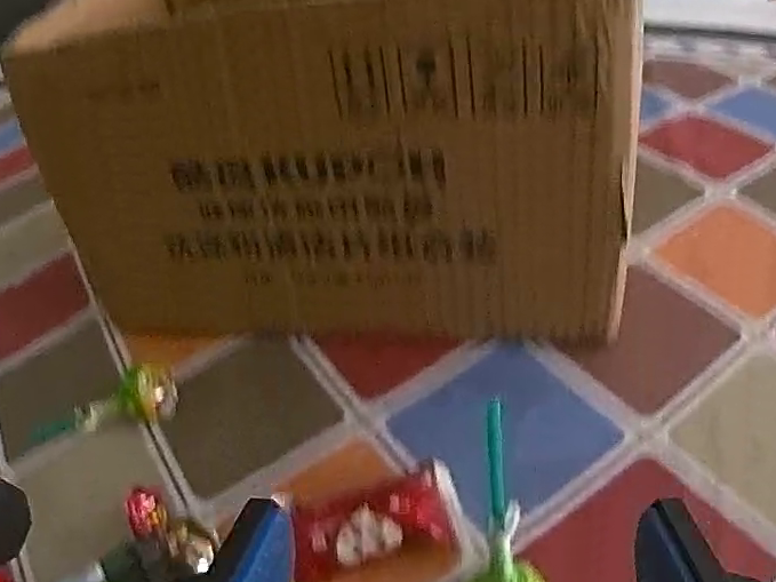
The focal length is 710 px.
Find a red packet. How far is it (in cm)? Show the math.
Location: (361, 526)
Opposite edges: (361, 489), (380, 558)
Size in pixels = √((380 − 361)² + (558 − 489)²) = 72 px
Real size ≈ 2.3 cm
Distance from the camera = focal length × real size ÷ size in pixels = 710 × 2.3 ÷ 72 = 22.7 cm
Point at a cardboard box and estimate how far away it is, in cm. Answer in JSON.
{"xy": [354, 119], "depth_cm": 21.7}
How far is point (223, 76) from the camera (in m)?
0.208
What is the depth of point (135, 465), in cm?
25.5
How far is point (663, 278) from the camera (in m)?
0.311
